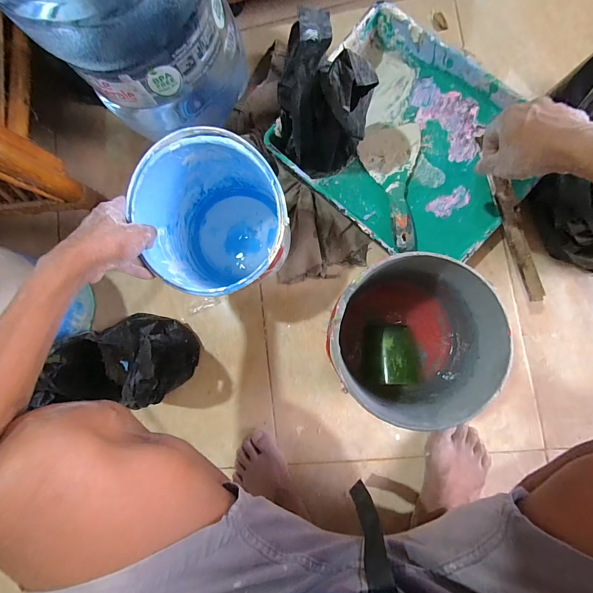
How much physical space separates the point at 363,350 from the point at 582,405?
322 mm

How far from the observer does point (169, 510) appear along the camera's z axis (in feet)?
0.740

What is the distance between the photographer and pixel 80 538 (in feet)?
0.626

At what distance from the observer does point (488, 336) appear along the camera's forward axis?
342 millimetres

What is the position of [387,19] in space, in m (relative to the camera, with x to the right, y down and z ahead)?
(0.137, -0.419, 0.463)

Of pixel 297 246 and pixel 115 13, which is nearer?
pixel 115 13

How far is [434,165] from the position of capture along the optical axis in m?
0.479

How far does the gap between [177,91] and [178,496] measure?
48.8 cm

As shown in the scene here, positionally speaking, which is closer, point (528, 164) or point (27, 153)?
point (528, 164)

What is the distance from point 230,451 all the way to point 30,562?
34.6 cm

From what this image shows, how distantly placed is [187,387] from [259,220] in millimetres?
316

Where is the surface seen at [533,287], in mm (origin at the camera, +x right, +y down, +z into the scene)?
(307, -12, 397)

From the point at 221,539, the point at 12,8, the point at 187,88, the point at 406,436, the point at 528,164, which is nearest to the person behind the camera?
the point at 221,539

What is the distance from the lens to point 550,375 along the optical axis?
1.504ft

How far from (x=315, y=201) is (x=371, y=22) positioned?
0.903 ft

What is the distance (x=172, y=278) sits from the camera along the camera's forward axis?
37.1 centimetres

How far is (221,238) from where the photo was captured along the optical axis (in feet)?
1.722

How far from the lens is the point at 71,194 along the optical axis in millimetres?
428

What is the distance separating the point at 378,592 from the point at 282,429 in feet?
0.873

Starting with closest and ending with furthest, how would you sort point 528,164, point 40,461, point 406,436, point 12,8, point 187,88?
point 40,461 → point 528,164 → point 12,8 → point 187,88 → point 406,436

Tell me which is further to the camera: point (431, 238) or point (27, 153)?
point (431, 238)

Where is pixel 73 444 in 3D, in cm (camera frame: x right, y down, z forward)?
(-14.6, 9.7, 20.1)

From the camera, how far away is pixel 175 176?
401 millimetres
